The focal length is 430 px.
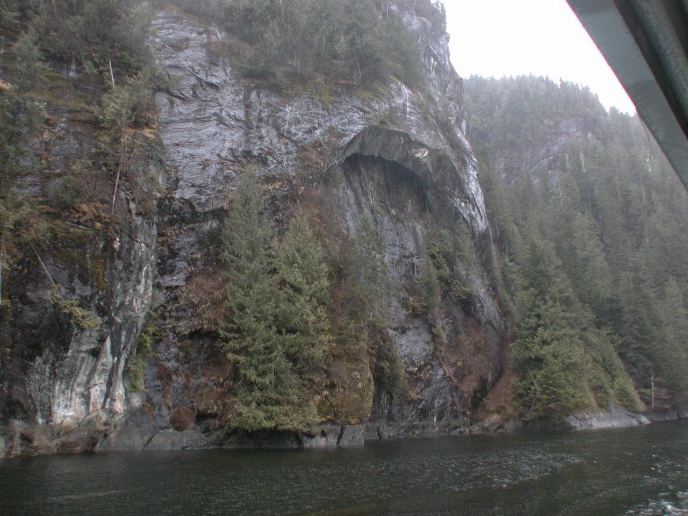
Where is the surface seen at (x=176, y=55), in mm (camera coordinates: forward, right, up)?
(33500, -12923, 15662)

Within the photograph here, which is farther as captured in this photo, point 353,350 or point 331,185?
point 331,185

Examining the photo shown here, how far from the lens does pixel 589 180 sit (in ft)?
229

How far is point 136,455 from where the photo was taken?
19203 mm

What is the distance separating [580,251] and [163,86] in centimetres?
4373

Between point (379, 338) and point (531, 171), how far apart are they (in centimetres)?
6166

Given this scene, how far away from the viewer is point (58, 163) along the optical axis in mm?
21641

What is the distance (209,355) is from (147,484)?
40.6 feet

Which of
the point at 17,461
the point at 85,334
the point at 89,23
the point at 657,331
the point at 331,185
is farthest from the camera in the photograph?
the point at 657,331

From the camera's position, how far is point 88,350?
1952cm

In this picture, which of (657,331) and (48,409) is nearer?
(48,409)

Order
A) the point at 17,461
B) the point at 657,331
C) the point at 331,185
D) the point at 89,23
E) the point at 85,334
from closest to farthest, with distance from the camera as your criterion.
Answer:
the point at 17,461
the point at 85,334
the point at 89,23
the point at 331,185
the point at 657,331

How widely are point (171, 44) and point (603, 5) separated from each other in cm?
3803

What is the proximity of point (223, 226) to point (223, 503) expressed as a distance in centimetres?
1944

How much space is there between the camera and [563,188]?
2628 inches

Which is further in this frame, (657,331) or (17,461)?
(657,331)

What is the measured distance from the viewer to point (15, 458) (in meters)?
16.5

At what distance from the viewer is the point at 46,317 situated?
18.2 meters

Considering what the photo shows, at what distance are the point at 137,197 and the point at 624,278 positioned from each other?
48.4 metres

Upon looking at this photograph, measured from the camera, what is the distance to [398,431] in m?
29.6

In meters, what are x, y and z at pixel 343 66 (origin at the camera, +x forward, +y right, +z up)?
(39.34, -0.07, 17.37)

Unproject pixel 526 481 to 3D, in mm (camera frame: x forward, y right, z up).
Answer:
(14859, 6248, -7646)

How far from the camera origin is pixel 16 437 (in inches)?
671
